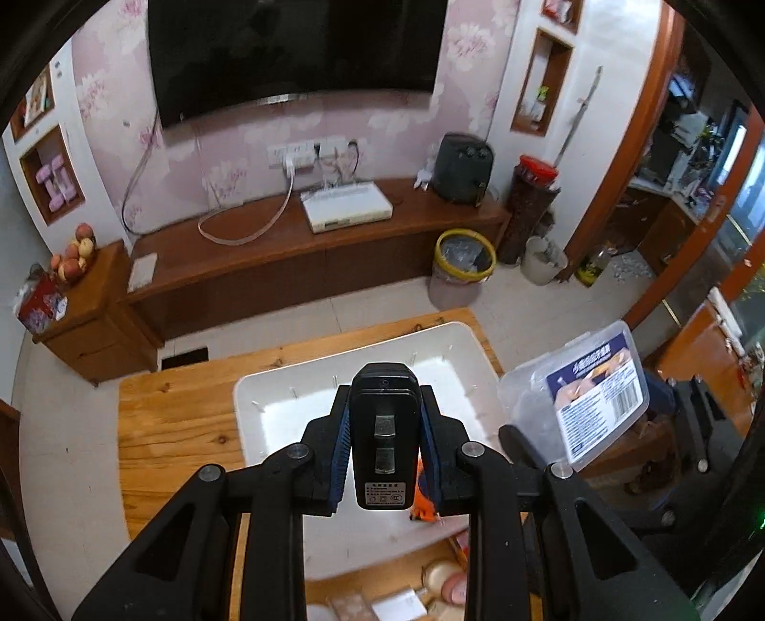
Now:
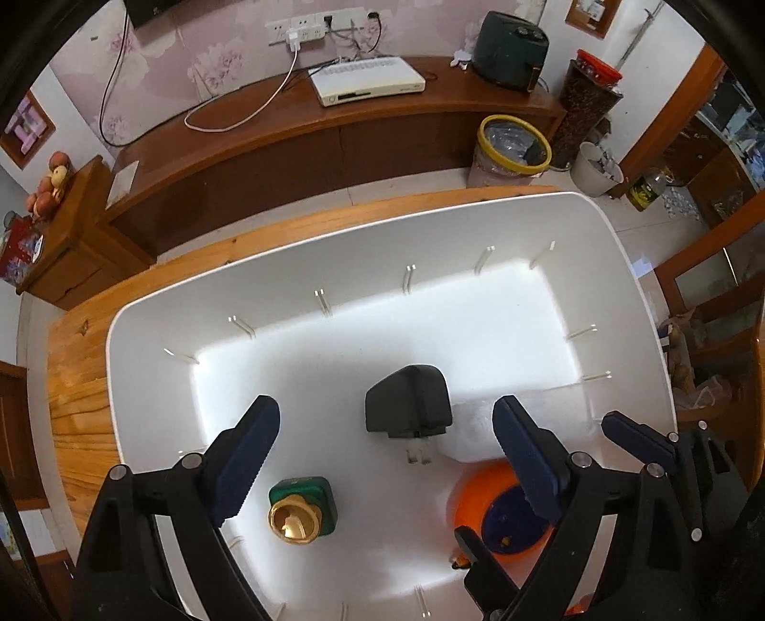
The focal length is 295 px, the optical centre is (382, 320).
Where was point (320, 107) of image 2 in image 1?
[310, 232]
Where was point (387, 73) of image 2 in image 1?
[363, 201]
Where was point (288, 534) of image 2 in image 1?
hidden
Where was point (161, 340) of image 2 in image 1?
[253, 397]
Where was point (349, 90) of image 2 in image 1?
[333, 217]
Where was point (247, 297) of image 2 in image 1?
[303, 378]
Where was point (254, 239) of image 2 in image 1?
[293, 349]
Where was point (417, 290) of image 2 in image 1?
hidden
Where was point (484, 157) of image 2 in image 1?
[440, 270]
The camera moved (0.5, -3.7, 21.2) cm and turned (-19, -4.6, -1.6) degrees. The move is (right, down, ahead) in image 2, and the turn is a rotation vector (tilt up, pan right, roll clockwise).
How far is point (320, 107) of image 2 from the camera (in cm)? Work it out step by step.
In image 1: (310, 232)
Lens distortion: too large to triangulate
Estimated depth ≈ 66.8 cm
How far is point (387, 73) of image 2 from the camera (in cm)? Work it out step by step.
In image 1: (363, 201)
Lens distortion: too large to triangulate
Estimated depth ≈ 67.1 cm
